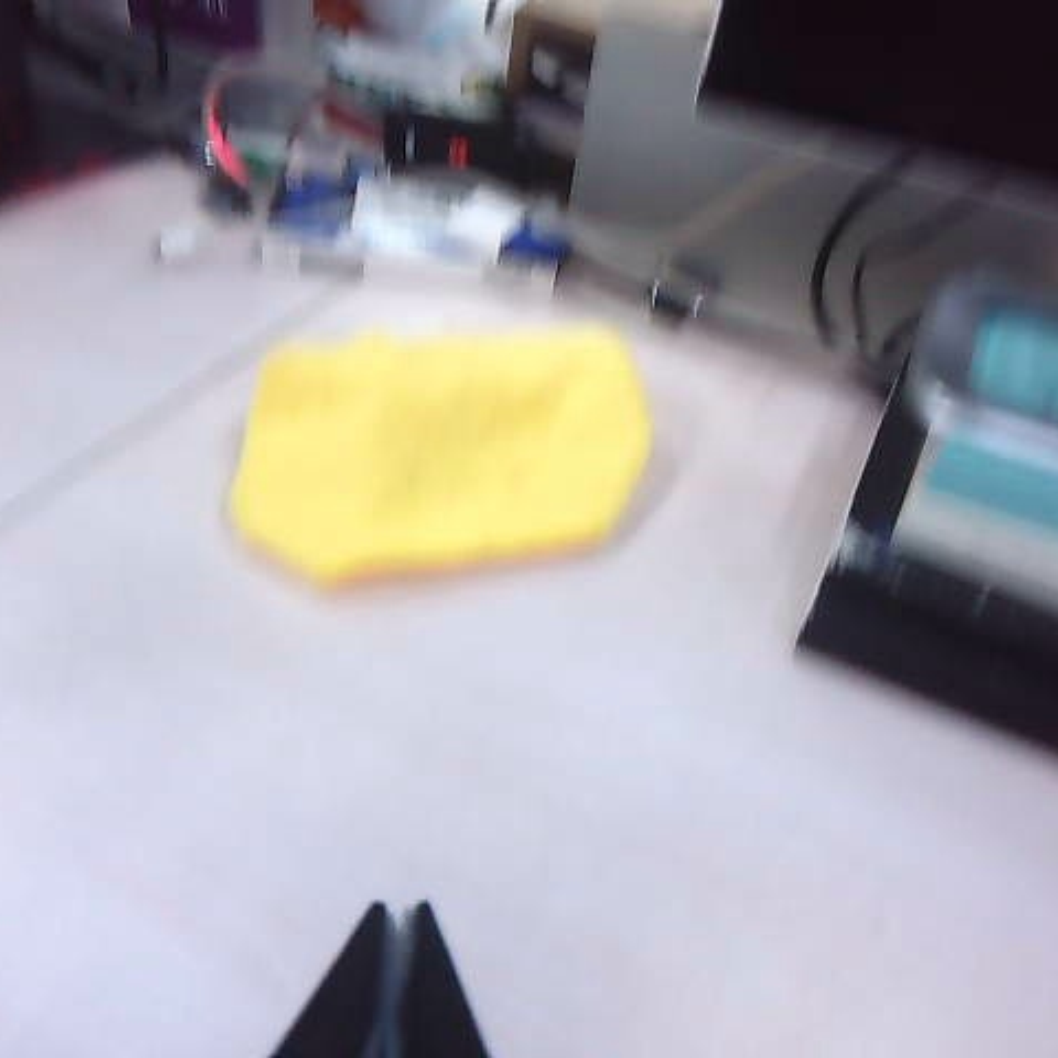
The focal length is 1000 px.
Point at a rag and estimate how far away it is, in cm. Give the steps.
Position in the image: (446, 448)
Edges: (234, 474), (651, 421)
Size in the image = √((651 − 234)² + (474 − 421)²) = 420 px
Physical size ≈ 20.5 cm
Distance = focal length × physical size / size in the image = 1000 × 20.5 / 420 = 48.8 cm
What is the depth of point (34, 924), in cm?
30.1
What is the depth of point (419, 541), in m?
0.432
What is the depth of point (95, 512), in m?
0.443
